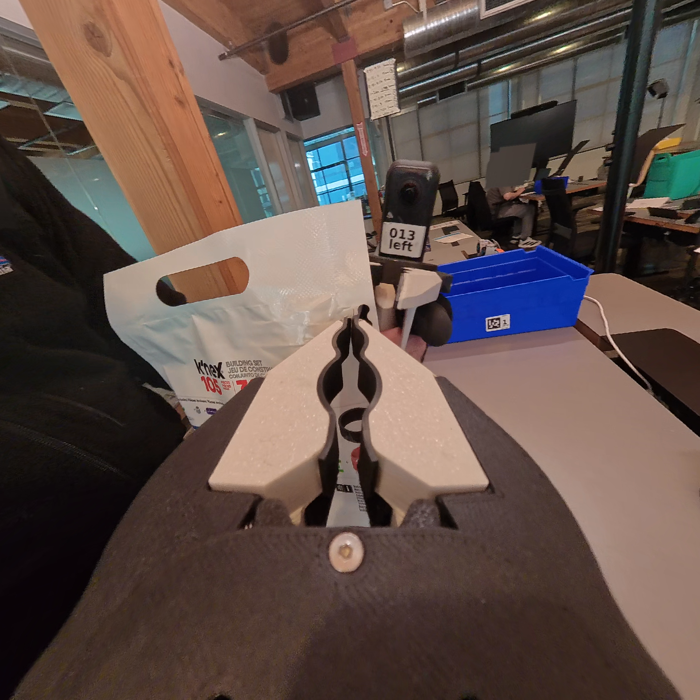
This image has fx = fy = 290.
Prompt: Guess how far point (136, 179) is from the lens. Report lengths in metres. No need to be exact. Number only.
Response: 0.65

Prompt: Out of point (104, 216) and point (421, 168), which one is the farther away?
Response: point (104, 216)

Prompt: More than 0.2 m between the camera and point (518, 478)?
Response: No

Prompt: In terms of depth, which comes first from the camera: point (659, 349) or point (204, 18)?
Response: point (659, 349)

Prompt: Give me the range from the camera to point (74, 601). Report lengths in metres. No need to be exact. Number only.
Response: 0.25

